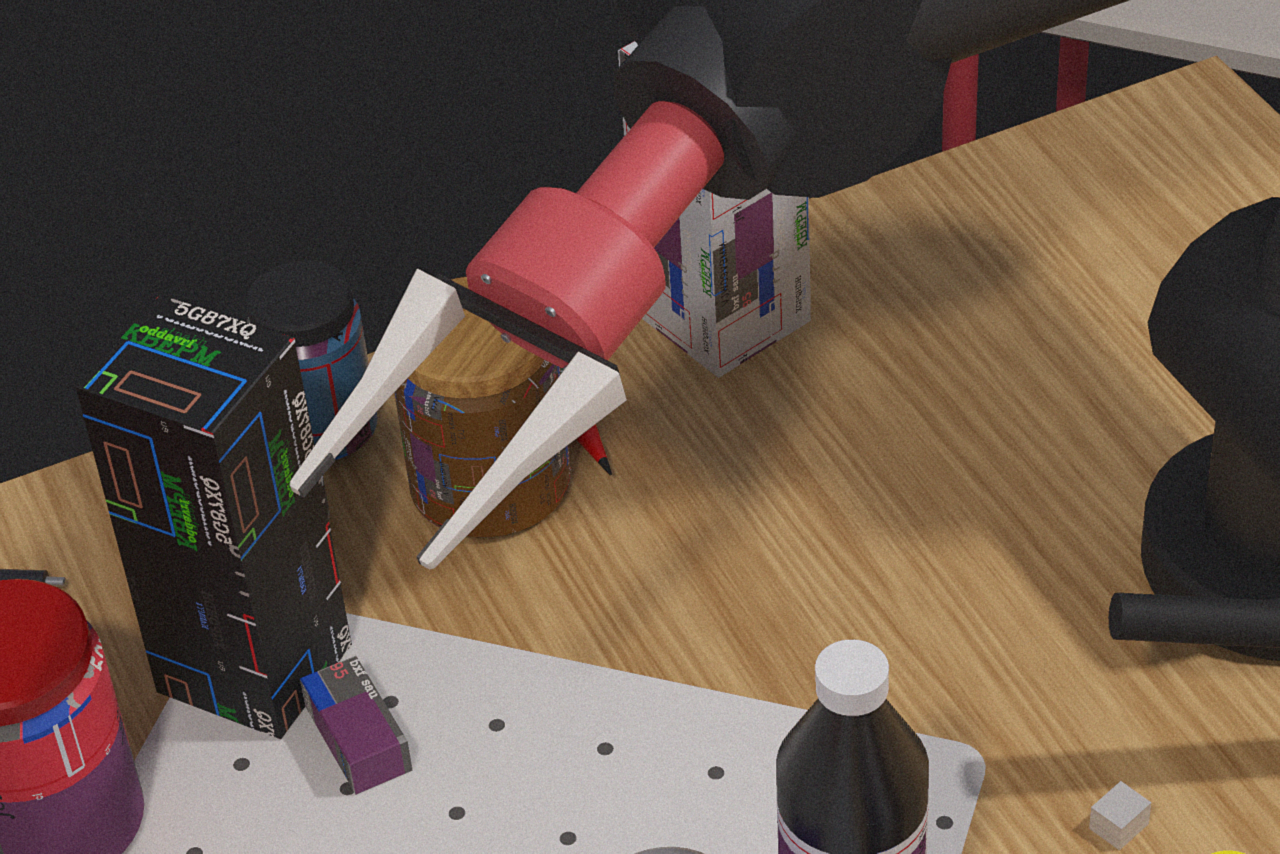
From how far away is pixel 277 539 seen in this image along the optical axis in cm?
136.8

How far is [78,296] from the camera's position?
9.127 feet

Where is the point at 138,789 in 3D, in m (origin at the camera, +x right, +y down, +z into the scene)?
(-0.244, 0.176, 1.390)

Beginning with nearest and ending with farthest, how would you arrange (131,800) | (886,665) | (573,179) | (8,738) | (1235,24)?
1. (886,665)
2. (8,738)
3. (131,800)
4. (1235,24)
5. (573,179)

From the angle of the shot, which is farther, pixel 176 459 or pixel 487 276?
pixel 176 459

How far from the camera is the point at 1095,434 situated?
1558mm

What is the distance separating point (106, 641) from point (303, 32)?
5.485 feet

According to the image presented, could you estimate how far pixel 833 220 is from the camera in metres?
1.698

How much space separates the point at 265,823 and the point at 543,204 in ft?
1.230

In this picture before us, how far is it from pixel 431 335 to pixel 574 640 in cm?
30.8

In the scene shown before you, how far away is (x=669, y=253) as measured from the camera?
1.579 m

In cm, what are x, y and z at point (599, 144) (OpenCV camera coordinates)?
(-4.1, -28.7, 290.7)

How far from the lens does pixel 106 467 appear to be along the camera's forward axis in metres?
1.342

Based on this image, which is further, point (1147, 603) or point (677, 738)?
point (677, 738)

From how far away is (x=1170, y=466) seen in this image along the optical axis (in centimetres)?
148.9

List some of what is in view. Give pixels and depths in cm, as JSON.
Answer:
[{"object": "bottle", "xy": [852, 765], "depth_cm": 118.5}]

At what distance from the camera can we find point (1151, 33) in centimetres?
224.5

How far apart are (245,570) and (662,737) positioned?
0.748 feet
